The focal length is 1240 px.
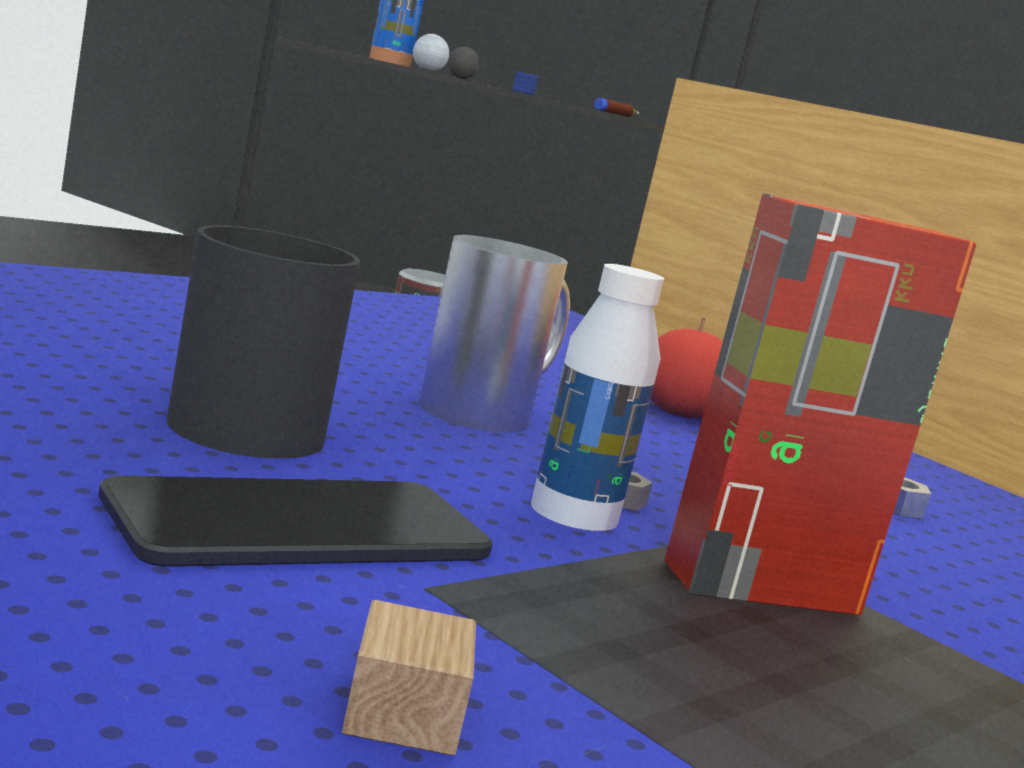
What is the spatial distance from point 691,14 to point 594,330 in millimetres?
3492

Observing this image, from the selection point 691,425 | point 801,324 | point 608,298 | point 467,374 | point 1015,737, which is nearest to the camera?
point 1015,737

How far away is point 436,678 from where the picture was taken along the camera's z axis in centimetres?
37.9

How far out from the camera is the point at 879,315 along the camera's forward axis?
545mm

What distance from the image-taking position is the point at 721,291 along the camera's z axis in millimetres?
1236

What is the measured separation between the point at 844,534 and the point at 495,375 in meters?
0.249

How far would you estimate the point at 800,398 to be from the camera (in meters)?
0.548

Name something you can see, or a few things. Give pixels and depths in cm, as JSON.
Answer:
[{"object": "box", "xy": [815, 406], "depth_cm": 55.0}]

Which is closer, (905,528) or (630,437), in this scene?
(630,437)

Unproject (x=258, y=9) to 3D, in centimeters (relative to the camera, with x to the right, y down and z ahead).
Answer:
(-97.8, -144.5, 480.2)

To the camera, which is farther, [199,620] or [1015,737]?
[1015,737]

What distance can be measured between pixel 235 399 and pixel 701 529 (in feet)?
0.760

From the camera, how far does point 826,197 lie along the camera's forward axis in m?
1.144

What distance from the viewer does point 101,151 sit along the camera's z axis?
5.333 meters

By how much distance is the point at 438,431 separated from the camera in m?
0.729

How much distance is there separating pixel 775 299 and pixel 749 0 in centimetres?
347.9

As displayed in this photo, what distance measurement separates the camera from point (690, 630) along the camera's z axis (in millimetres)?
524

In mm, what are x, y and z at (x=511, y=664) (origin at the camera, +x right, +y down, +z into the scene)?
(0, 103, 456)
